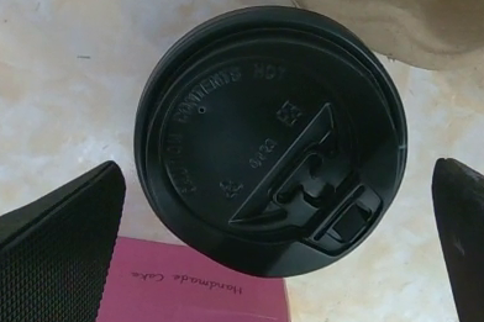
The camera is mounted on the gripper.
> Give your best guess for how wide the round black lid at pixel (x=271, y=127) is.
Approximately 0.085 metres.
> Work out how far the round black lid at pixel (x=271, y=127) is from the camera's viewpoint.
It's about 0.165 metres away.
